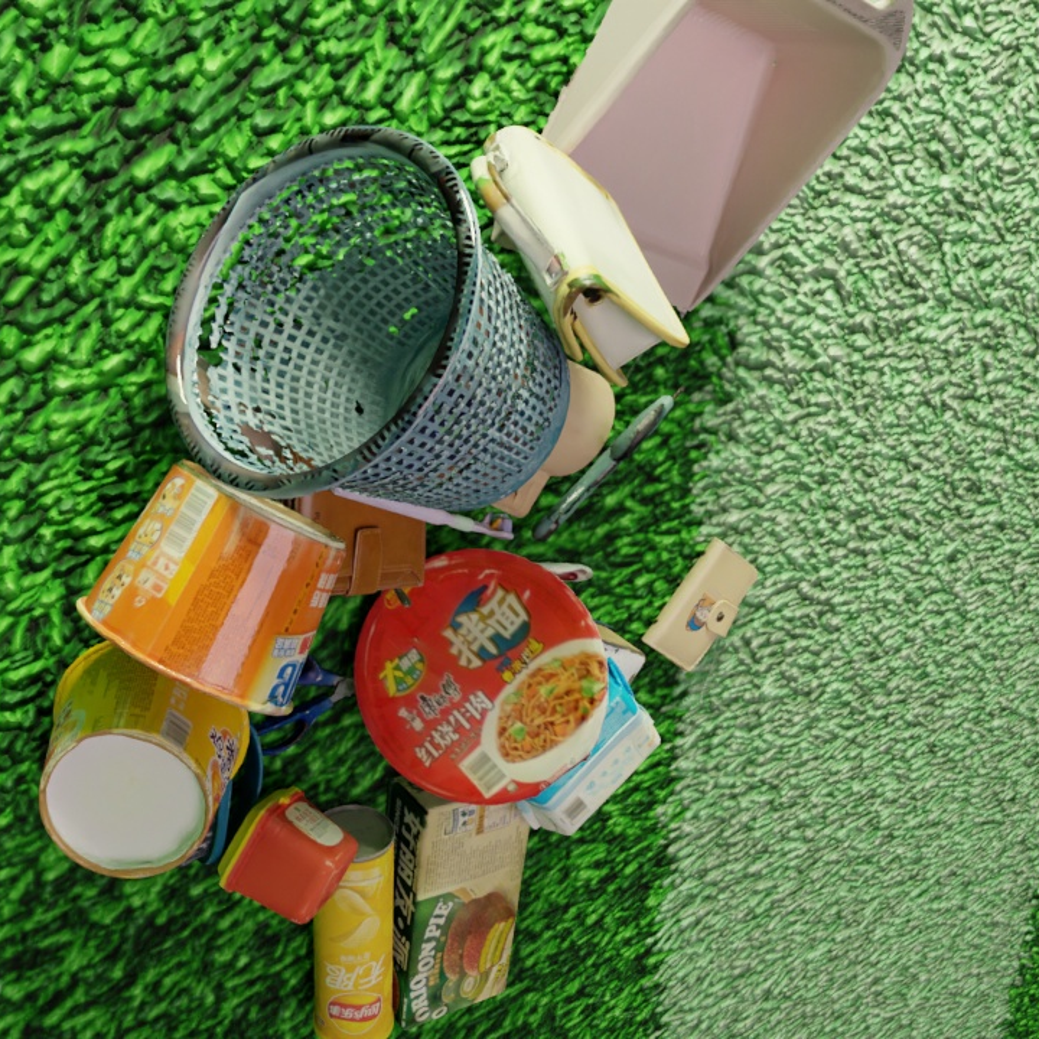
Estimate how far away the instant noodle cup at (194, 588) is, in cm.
82.7
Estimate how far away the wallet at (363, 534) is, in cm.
94.0
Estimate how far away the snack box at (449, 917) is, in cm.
116.0
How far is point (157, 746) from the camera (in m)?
0.815
